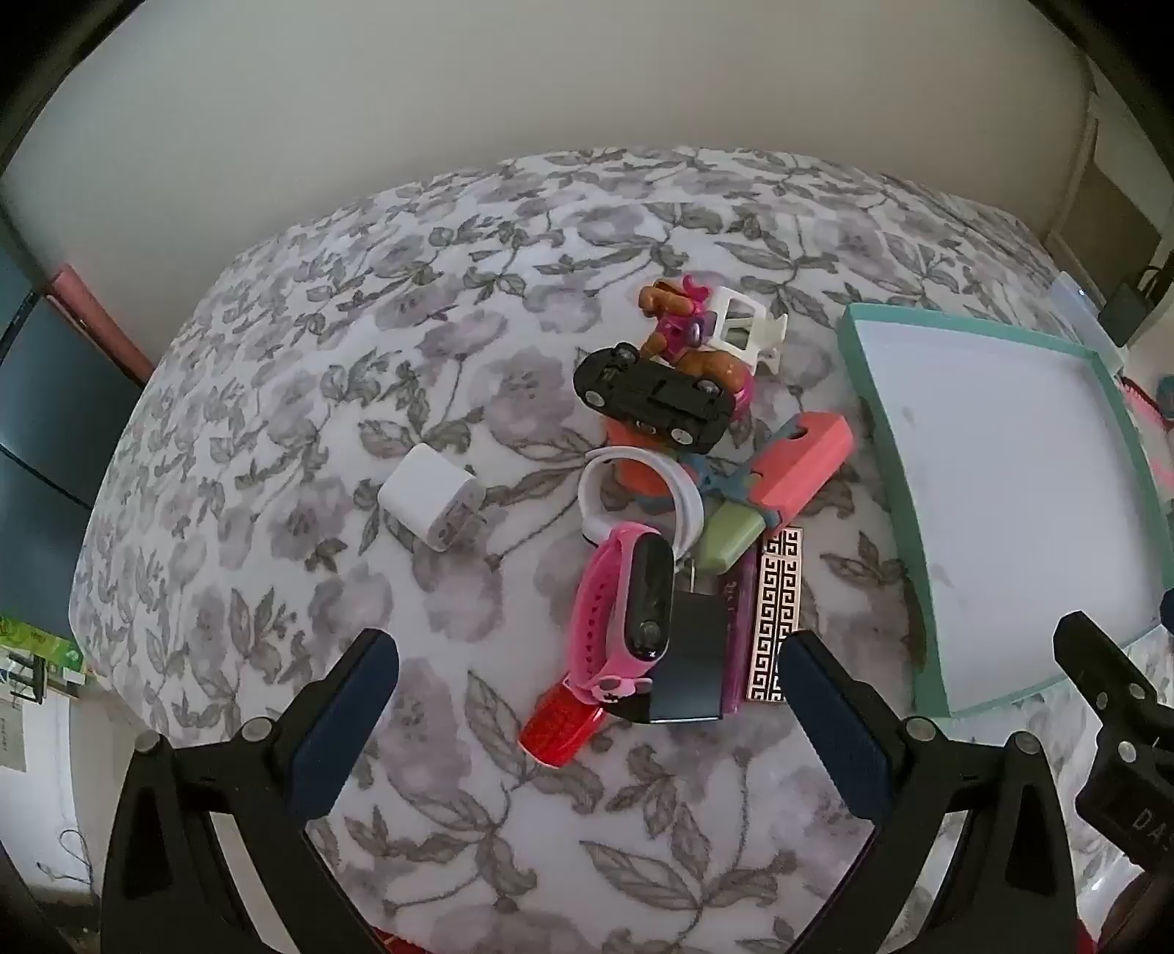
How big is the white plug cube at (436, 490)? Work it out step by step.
True size: about 4.1 cm
Endpoints: (407, 530), (455, 465)
Size in the image = sqrt((455 - 407)^2 + (530 - 465)^2) = 81 px
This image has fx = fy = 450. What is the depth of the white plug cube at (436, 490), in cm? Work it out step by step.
Depth = focal length * true size / size in the image = 450 * 4.1 / 81 = 22.8 cm
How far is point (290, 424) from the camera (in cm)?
30.0
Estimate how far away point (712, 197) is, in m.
0.33
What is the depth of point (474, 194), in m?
0.40
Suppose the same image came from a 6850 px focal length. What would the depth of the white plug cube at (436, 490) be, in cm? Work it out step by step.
Depth = focal length * true size / size in the image = 6850 * 4.1 / 81 = 346.7 cm
